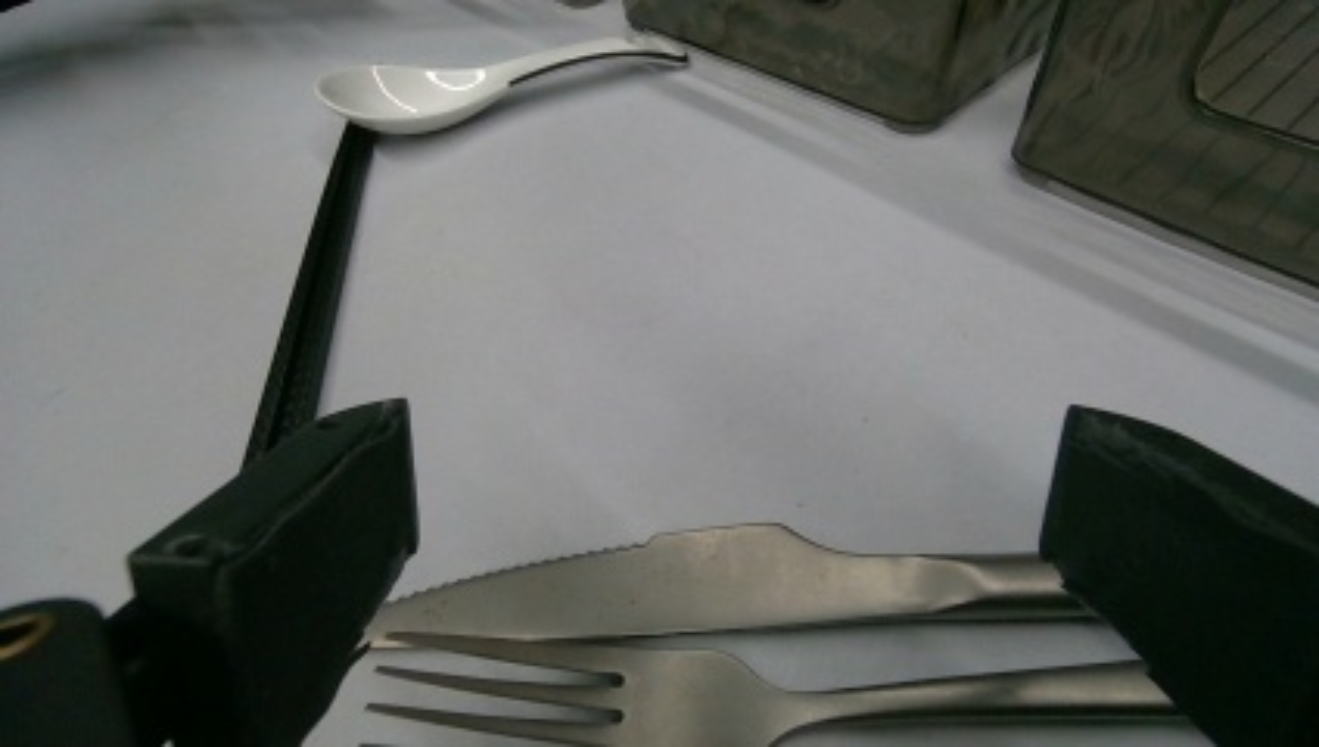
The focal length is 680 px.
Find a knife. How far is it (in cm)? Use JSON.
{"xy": [745, 577], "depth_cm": 12.7}
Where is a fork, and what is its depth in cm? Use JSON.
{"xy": [689, 698], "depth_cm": 11.4}
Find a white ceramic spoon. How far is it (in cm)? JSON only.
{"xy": [399, 101], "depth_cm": 24.6}
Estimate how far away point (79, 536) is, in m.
0.155
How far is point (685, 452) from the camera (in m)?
0.147
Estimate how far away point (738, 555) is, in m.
0.130
